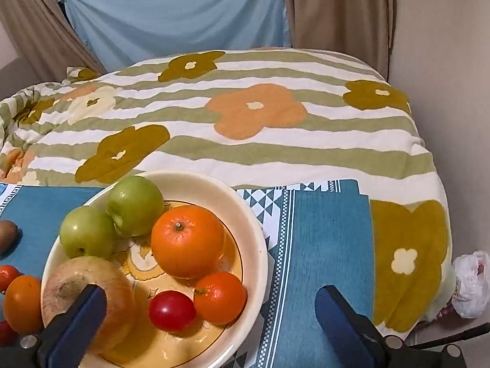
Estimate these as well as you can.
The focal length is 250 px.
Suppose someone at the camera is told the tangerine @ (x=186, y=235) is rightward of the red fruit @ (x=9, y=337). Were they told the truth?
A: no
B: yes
B

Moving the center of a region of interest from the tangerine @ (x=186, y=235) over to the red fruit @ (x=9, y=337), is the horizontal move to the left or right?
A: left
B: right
A

